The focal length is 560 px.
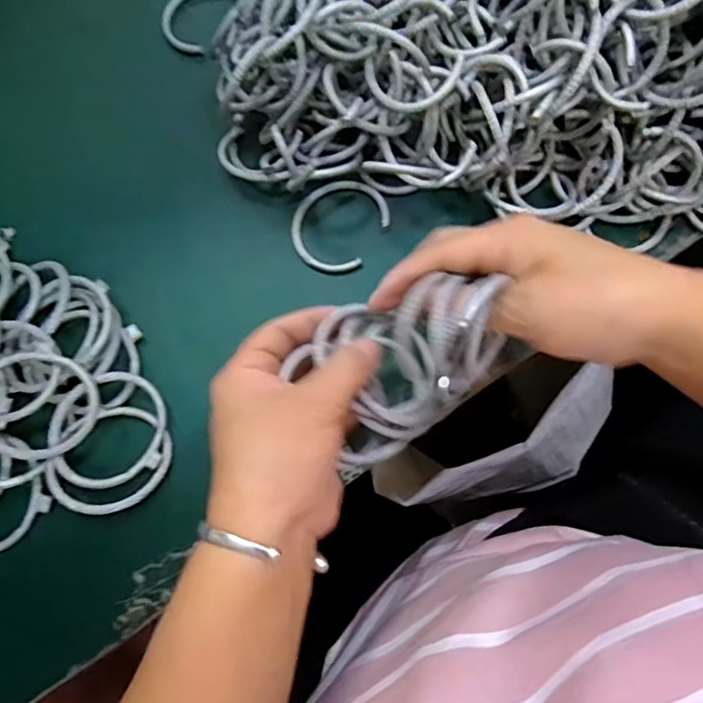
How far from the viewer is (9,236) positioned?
35.4 cm

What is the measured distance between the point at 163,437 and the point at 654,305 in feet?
0.847

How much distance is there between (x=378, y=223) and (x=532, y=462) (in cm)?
21.5

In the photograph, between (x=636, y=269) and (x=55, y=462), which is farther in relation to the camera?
(x=55, y=462)

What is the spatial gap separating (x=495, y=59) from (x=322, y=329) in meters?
0.177

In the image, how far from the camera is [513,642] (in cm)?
22.2

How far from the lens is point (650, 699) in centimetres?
18.3

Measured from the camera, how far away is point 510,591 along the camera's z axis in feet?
0.815

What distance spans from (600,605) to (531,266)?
0.462 ft

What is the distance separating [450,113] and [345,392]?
8.02 inches

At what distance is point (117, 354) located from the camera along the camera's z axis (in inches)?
12.97

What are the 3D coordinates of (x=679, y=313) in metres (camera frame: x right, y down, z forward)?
(0.135, -0.016, 0.229)

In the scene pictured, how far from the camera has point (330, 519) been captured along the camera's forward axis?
254mm

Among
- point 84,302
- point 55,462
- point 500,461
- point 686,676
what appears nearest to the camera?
point 686,676

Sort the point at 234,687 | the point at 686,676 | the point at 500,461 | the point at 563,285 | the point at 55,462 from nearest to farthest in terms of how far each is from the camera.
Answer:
the point at 686,676 < the point at 234,687 < the point at 563,285 < the point at 55,462 < the point at 500,461

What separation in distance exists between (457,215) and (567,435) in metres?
0.201

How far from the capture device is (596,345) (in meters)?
0.242

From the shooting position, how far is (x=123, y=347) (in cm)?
33.1

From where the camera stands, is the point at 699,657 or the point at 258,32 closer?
the point at 699,657

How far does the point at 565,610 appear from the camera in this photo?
0.226m

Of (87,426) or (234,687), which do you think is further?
(87,426)

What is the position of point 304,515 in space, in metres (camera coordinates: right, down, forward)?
(-0.020, 0.069, 0.236)

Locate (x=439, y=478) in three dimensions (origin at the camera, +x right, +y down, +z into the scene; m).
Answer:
(0.068, 0.098, 0.429)
